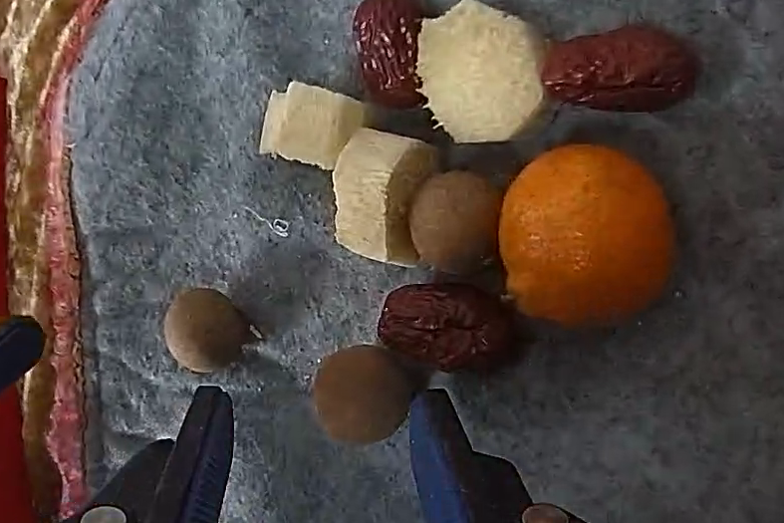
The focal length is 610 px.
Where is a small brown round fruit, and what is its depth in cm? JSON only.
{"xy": [361, 387], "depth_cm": 13.4}
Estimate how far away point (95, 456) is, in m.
0.192
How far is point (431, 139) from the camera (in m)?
0.137
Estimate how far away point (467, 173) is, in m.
0.124
